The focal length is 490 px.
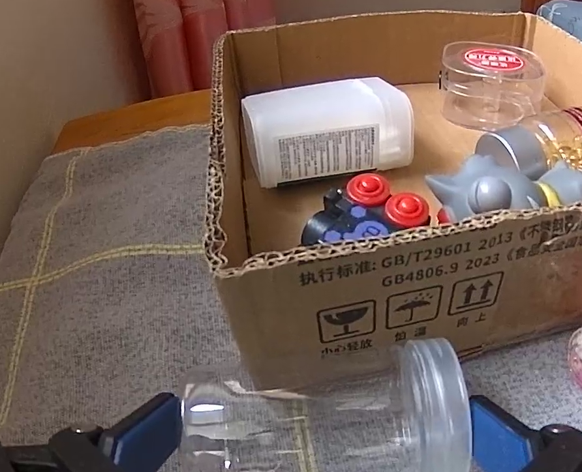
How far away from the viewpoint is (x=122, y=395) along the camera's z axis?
0.198m

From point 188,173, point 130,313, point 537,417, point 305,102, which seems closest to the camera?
point 537,417

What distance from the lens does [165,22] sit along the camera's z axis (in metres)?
0.605

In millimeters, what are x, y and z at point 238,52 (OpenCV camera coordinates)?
(-39, -134, 337)

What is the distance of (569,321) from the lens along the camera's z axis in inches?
7.54

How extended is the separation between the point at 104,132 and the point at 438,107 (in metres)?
0.270

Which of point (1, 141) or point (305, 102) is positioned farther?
point (1, 141)

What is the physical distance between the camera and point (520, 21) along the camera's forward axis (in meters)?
0.340

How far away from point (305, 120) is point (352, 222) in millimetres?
66

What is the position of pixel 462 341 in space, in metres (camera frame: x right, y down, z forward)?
(0.070, 0.043, 0.187)

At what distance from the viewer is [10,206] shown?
0.325 meters

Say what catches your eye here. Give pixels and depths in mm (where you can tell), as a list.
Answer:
- white bottle (329, 132): 239 mm
- open box (460, 239): 146 mm
- clear plastic jar (329, 435)

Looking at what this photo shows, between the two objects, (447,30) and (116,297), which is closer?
(116,297)

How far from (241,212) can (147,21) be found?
0.503 meters

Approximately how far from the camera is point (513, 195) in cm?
17.6

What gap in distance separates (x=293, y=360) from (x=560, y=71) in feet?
0.993

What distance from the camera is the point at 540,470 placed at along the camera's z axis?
0.072 m

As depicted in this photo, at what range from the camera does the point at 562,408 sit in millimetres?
173
